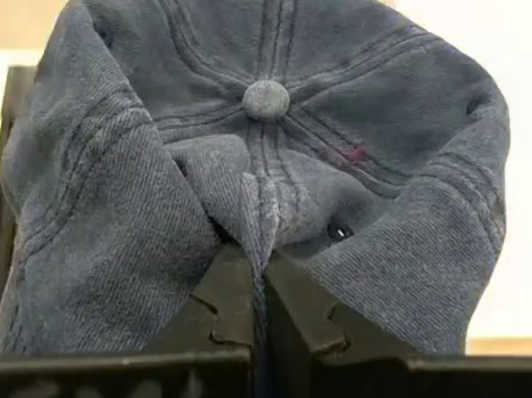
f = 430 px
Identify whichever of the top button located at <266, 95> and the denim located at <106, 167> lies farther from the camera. The top button.
